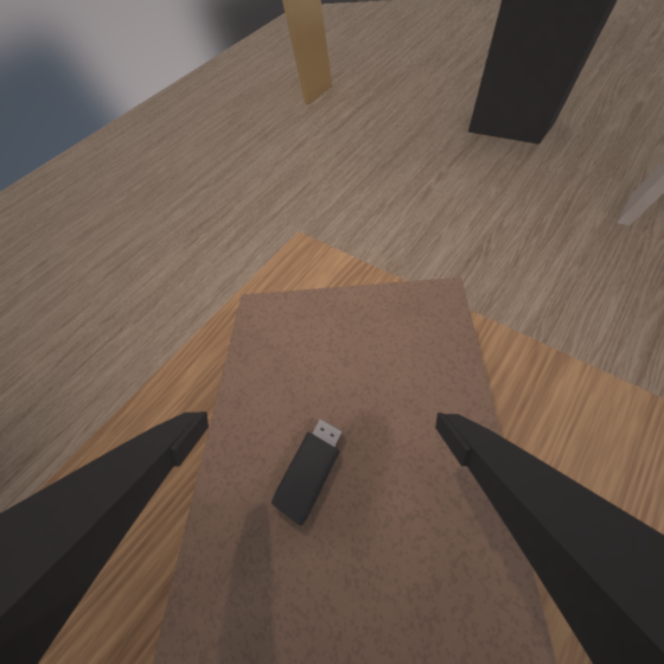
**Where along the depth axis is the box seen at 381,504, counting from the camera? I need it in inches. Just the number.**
4.8

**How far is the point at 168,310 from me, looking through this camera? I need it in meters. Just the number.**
1.449

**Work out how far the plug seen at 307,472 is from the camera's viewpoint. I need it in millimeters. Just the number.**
127

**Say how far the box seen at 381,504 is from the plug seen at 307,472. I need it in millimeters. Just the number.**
39

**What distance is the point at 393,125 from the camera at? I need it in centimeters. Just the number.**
191.0

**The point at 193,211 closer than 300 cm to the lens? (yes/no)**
Yes.

